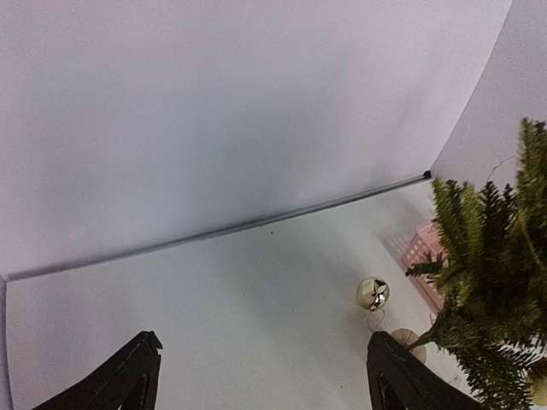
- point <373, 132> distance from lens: 56.8 cm
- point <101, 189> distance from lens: 35.1 cm
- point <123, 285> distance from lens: 39.7 cm
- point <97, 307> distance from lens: 35.9 cm
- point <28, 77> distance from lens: 20.9 cm
